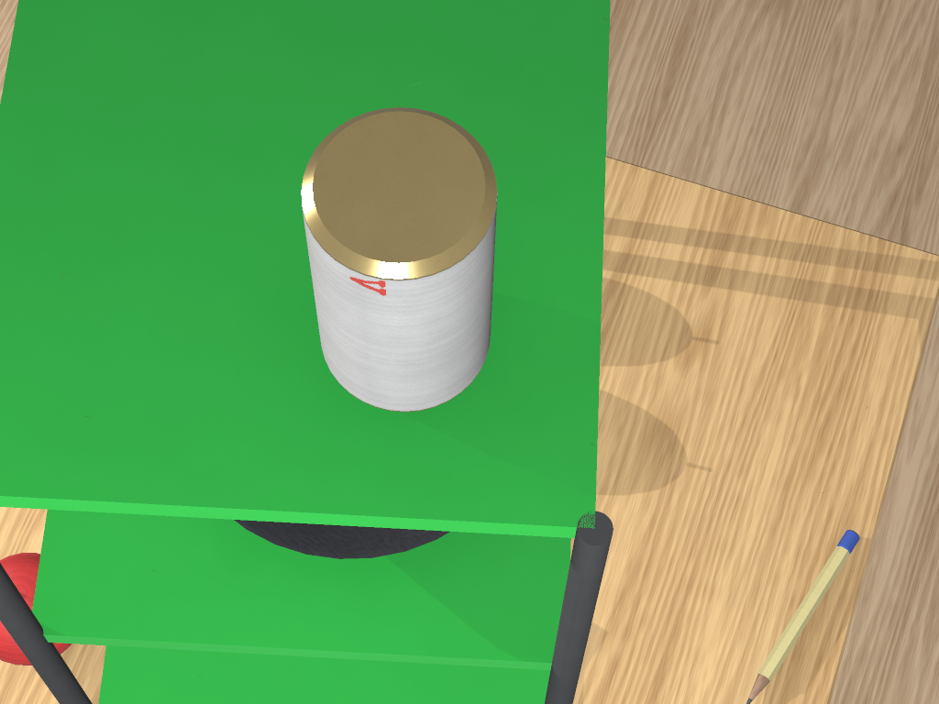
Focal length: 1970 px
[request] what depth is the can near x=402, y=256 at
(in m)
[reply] 0.65
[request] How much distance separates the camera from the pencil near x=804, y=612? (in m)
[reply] 1.32
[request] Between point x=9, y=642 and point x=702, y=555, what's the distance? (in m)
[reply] 0.46
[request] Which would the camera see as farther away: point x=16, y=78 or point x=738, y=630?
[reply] point x=738, y=630
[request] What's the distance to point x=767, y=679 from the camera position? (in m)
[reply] 1.30
